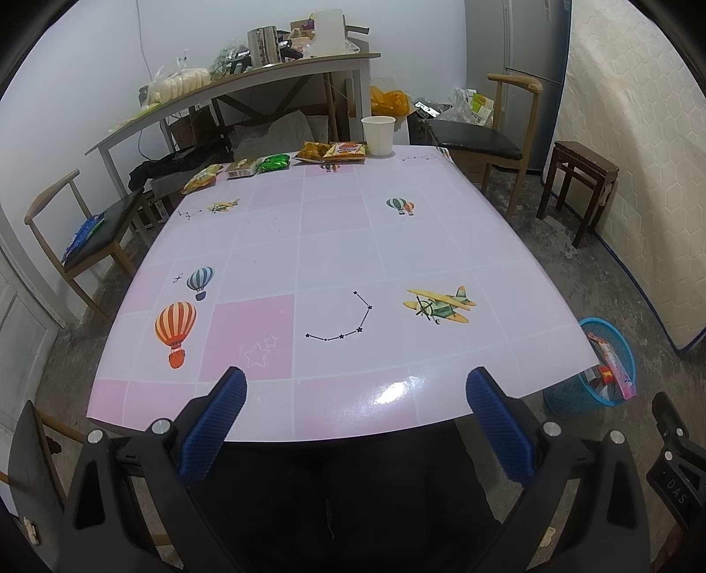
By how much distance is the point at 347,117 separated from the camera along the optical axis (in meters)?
1.47

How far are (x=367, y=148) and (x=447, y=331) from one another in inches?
18.62

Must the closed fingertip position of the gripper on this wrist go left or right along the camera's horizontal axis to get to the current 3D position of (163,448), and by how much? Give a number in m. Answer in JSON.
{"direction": "left", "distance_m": 0.052}

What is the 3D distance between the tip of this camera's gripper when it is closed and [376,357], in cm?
10.1

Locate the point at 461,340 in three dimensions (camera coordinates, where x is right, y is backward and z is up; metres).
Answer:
(0.098, -0.229, -0.039)

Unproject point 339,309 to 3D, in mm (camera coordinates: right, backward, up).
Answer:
(-13, -266, -12)

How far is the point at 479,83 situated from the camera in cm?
132.3

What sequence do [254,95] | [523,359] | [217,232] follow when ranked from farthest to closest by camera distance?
[254,95]
[217,232]
[523,359]

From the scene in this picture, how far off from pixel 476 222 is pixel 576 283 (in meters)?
0.93

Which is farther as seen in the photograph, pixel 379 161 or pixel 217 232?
pixel 379 161

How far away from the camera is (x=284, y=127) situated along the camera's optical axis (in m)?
1.17

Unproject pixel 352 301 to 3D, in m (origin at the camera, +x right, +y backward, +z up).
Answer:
(0.000, -0.271, -0.005)

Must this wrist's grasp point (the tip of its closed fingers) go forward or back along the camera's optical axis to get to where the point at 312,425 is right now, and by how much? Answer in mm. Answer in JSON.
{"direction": "forward", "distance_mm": 60}

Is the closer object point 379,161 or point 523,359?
point 523,359

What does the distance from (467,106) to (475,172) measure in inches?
14.84

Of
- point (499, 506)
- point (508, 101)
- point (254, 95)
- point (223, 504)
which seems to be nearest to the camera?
point (223, 504)

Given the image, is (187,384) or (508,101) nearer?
(187,384)

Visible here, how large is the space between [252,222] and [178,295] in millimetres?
164

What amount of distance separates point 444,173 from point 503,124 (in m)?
1.42

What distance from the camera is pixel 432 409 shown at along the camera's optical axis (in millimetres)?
192

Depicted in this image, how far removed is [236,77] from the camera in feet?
1.86

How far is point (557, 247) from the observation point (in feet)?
3.31

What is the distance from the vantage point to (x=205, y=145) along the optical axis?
99.9cm

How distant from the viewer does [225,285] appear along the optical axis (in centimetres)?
30.1

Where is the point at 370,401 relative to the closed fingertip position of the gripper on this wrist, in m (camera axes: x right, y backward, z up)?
(0.015, -0.071, -0.047)

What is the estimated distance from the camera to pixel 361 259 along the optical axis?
0.31 m

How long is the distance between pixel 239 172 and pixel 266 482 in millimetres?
582
